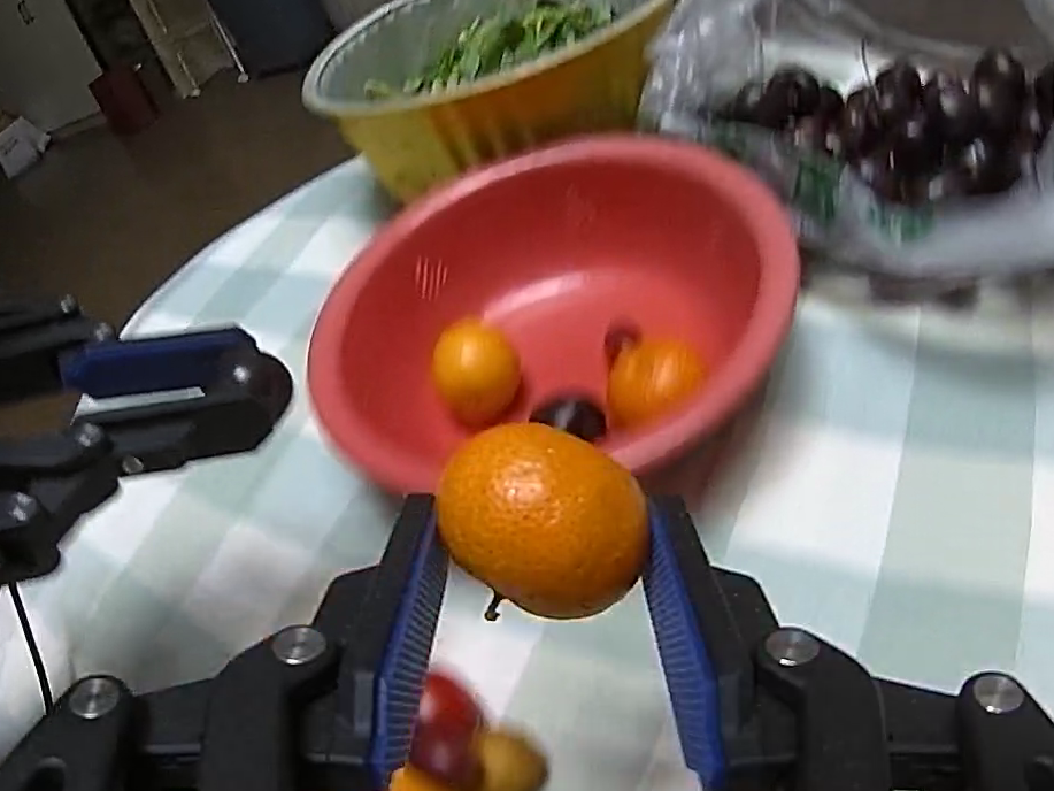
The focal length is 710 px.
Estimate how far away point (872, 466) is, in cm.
23.2
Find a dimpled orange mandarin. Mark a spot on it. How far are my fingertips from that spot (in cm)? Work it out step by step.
Where the fingertips would meet: pixel (548, 530), depth ≈ 12.9 cm
Dimpled orange mandarin: pixel (546, 522), depth ≈ 10.1 cm
Ahead = object depth - fingertip depth = 10.1 - 12.9 = -2.8 cm
Right of the fingertips ≈ 0.0 cm
Down from the fingertips ≈ -0.9 cm
Distance = √(ahead² + right² + down²) = √((-2.8)² + 0.0² + (-0.9)²) = 2.9 cm
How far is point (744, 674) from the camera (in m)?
0.074
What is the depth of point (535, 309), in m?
0.339
